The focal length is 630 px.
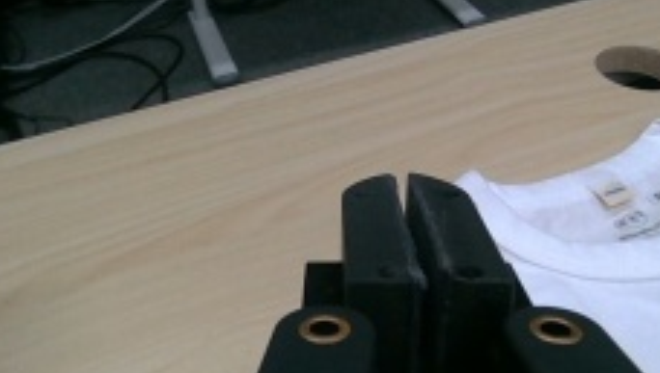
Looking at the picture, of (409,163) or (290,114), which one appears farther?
(290,114)

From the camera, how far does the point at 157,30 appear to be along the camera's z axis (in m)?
1.959

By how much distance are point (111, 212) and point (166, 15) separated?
186.6 centimetres

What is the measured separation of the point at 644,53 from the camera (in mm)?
369

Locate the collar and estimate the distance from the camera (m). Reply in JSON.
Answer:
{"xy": [658, 235], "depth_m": 0.244}

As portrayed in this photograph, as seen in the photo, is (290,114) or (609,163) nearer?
(609,163)

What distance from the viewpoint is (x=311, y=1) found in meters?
2.048

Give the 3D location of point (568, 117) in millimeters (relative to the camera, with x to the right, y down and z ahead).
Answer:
(125, -36, 325)

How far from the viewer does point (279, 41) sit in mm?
1854

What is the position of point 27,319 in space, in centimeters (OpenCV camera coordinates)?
(-11.8, 5.2, 24.8)

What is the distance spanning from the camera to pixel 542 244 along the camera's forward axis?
251 mm

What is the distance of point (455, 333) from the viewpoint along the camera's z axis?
3.04 inches

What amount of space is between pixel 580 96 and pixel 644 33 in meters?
0.089

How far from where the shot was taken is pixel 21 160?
326 millimetres

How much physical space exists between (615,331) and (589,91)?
163mm

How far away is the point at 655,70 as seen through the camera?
356 mm

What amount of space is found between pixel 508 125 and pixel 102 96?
1560 millimetres

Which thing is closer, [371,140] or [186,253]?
[186,253]
